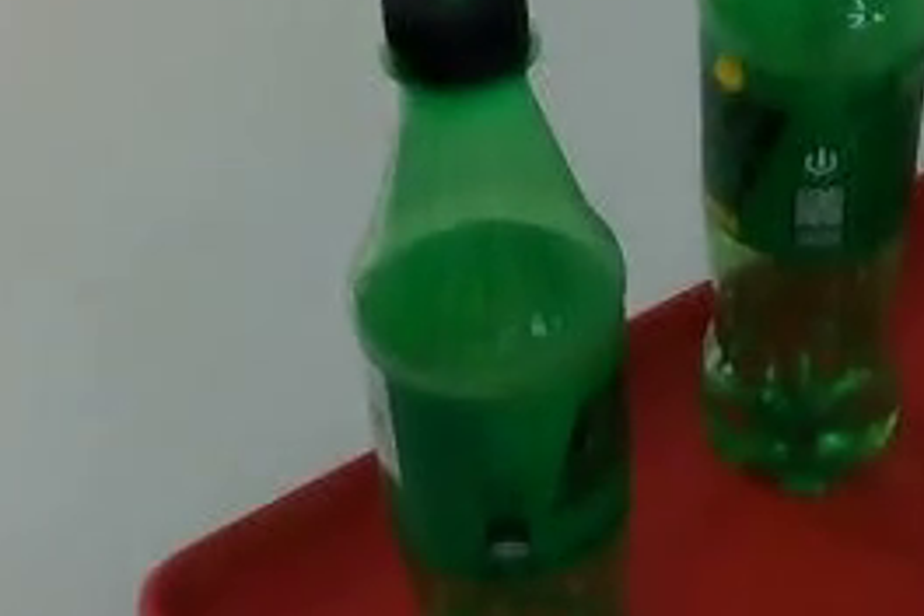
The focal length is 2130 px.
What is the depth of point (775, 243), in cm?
57.8
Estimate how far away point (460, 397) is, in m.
0.46
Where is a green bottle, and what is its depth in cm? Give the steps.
Pixel: (491, 271)
Edge pixels: (372, 378), (620, 367)
Size in the image = √((620 - 372)² + (378 - 367)²) = 248 px
True size ≈ 5.5 cm
Distance = focal length · true size / size in the image = 2130 · 5.5 / 248 = 47.2 cm
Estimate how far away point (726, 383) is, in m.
0.64
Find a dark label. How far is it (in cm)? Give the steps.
Pixel: (810, 155)
Edge pixels: (705, 150), (915, 157)
Size in the image = √((915 - 705)² + (157 - 150)²) = 210 px
True size ≈ 5.6 cm
Distance = focal length · true size / size in the image = 2130 · 5.6 / 210 = 56.8 cm
